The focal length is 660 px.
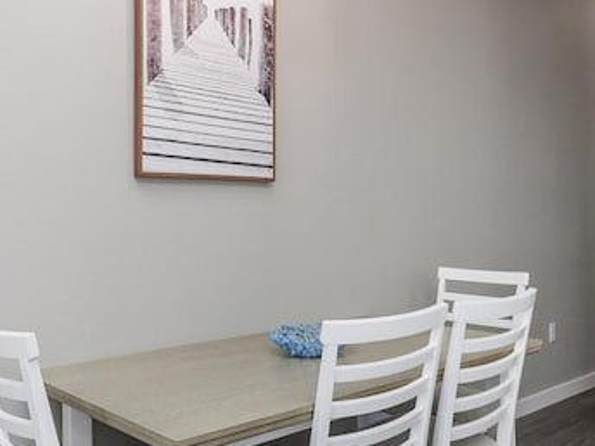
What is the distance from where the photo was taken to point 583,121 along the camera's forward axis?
13.3ft

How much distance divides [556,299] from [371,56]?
1.95m

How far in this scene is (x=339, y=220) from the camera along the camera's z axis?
107 inches

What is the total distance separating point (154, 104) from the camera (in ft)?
6.95

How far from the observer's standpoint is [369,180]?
2837 millimetres

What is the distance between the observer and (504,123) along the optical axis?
3.50 m

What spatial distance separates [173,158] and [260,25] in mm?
605

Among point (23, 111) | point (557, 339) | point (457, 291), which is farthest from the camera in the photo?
point (557, 339)

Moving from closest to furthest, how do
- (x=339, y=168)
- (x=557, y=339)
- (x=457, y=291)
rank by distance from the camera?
1. (x=339, y=168)
2. (x=457, y=291)
3. (x=557, y=339)

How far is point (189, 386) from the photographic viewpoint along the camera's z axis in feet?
5.58

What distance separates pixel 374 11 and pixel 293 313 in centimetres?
135

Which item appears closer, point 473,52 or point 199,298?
point 199,298

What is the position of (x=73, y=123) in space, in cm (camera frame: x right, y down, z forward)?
(-65, -29, 198)

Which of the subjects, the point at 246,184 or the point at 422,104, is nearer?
the point at 246,184

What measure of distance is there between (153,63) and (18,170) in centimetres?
53

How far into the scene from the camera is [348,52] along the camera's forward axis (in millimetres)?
2730

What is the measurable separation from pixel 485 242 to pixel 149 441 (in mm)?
2408

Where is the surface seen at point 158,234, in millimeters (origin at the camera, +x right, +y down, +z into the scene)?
(-445, 35, 2171)

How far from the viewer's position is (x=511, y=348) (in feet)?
6.75

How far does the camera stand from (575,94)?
398 cm

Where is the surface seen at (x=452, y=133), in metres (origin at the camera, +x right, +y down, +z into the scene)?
(0.77, -0.44, 3.21)

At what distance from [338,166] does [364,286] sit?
0.53 meters
